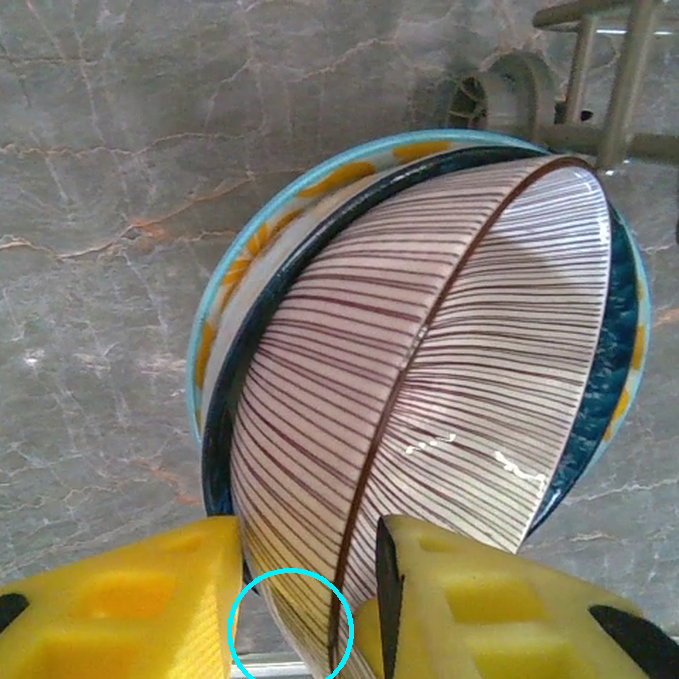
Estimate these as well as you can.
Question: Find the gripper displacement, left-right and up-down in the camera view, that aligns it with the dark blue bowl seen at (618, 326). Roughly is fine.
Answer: right by 0.08 m, then up by 0.01 m

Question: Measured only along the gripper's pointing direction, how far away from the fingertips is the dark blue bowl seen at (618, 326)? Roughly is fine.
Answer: 0.06 m

